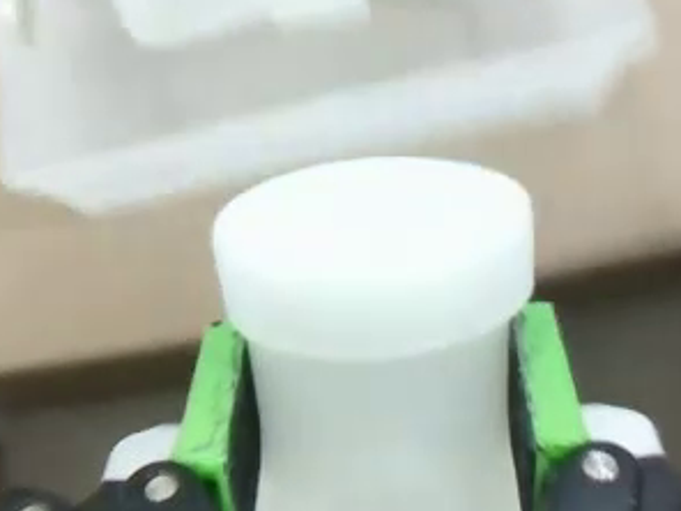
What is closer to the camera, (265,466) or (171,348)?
(265,466)

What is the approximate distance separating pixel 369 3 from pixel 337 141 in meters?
0.095

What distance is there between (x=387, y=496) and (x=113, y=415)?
0.272 meters

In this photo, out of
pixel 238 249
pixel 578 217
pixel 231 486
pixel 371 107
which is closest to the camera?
pixel 231 486

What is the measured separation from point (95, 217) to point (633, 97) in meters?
0.277

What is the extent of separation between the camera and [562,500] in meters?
0.098

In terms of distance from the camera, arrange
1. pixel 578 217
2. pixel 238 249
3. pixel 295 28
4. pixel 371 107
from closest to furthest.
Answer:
pixel 238 249 < pixel 371 107 < pixel 578 217 < pixel 295 28

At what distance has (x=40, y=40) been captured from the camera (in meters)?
0.389

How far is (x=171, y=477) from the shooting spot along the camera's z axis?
108 millimetres

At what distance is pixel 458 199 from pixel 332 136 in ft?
0.753

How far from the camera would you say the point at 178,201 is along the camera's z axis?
0.407 meters

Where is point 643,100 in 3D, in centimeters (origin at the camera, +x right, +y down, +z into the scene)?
(15.1, -7.6, 39.3)

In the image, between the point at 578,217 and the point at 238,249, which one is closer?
the point at 238,249

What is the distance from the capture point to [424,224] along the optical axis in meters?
0.133

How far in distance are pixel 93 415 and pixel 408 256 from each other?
29.7 centimetres

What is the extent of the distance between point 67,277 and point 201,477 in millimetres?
319

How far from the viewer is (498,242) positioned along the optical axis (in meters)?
0.129

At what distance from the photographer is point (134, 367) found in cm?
36.7

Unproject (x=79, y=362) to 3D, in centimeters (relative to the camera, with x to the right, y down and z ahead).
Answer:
(-11.8, 4.9, 36.4)

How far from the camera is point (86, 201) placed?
38.8 centimetres

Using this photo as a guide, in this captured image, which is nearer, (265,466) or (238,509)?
(238,509)

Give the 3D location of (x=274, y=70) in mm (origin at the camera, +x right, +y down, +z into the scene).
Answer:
(-34, -94, 420)

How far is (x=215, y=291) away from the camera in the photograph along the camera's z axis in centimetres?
39.5
